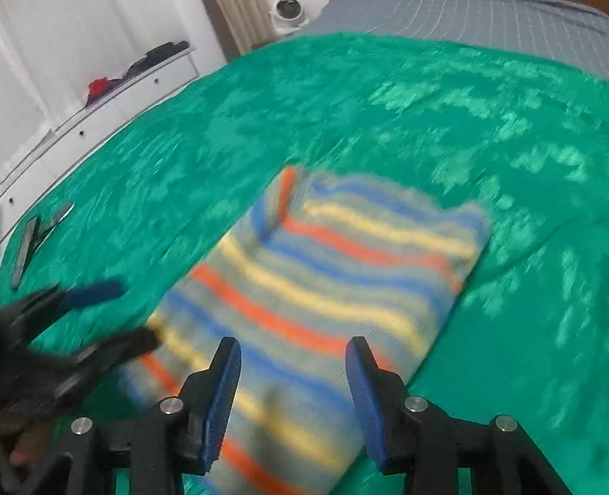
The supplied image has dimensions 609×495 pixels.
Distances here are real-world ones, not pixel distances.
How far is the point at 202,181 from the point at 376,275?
0.876ft

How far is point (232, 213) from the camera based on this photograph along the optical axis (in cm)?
30.5

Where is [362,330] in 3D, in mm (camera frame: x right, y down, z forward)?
(32, 45, 163)

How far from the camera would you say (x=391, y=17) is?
0.901 meters

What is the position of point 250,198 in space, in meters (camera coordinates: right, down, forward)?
(-0.055, -0.050, 0.312)

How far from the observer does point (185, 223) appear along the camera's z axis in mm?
317

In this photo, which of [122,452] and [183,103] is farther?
[183,103]

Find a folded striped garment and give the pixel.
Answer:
[312,313]

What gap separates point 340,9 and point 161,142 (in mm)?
1194

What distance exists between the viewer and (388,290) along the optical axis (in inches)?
6.95

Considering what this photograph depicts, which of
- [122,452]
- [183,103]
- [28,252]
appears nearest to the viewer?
[122,452]

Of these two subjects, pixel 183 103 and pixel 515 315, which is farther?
pixel 183 103

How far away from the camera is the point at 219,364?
9.7cm

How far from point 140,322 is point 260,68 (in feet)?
2.503

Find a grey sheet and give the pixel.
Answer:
(488, 19)

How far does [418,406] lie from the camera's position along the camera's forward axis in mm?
73

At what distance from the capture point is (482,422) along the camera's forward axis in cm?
12.6

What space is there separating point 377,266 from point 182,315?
0.133 m

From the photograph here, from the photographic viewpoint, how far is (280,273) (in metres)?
0.212
